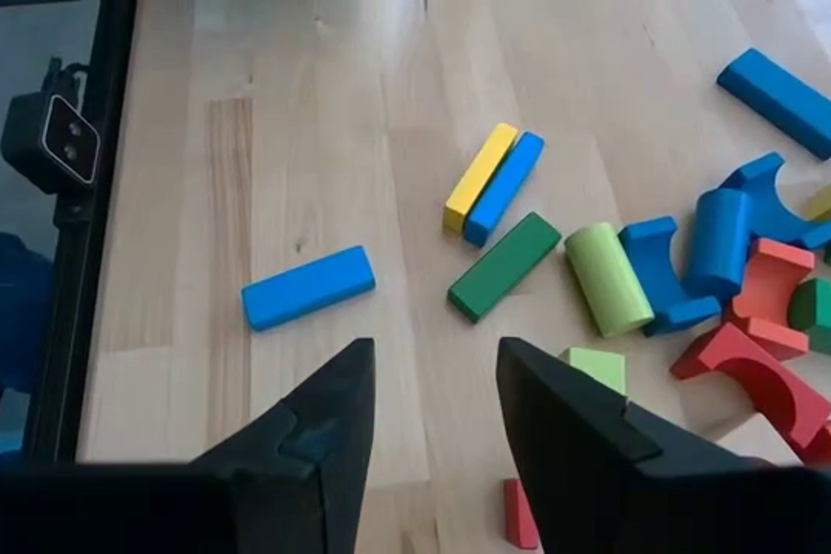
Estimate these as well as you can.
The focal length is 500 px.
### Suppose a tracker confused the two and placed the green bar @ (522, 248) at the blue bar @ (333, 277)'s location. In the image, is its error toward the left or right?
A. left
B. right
A

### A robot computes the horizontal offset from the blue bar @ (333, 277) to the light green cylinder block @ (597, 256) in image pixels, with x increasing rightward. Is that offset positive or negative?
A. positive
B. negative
A

